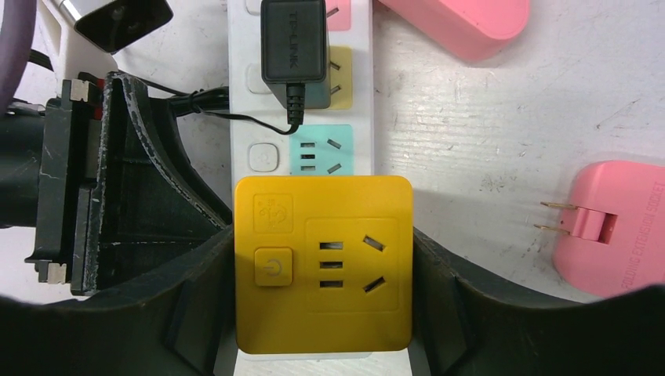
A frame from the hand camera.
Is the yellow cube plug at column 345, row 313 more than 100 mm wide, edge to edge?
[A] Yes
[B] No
[B]
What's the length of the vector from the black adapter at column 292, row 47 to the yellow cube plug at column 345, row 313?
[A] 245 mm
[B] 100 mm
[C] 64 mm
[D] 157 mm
[B]
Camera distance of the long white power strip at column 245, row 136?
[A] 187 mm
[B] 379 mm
[A]
